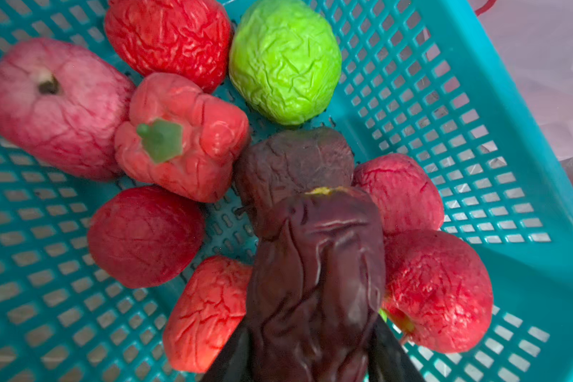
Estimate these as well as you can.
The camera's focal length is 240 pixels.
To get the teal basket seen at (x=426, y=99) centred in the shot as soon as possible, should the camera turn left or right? right
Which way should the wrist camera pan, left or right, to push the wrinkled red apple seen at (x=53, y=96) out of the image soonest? right
